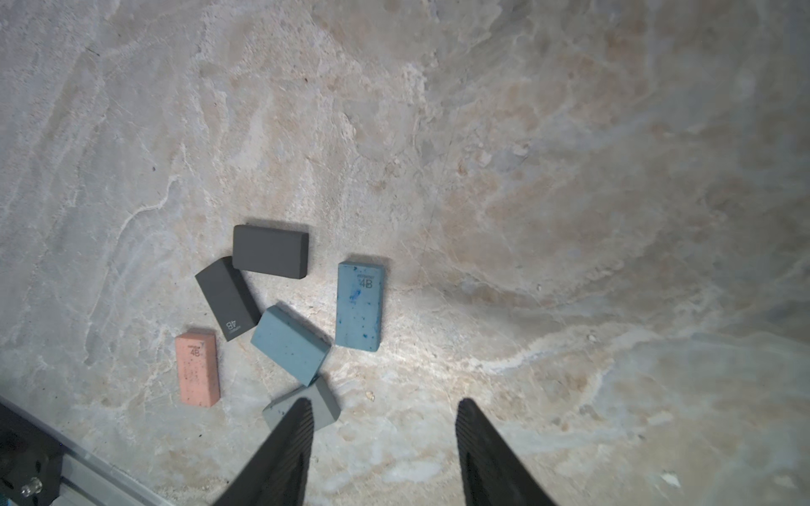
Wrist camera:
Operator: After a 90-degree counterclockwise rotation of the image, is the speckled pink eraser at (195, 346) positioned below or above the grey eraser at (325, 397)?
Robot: Below.
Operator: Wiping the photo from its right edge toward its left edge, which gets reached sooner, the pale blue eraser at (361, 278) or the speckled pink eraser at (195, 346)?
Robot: The pale blue eraser.
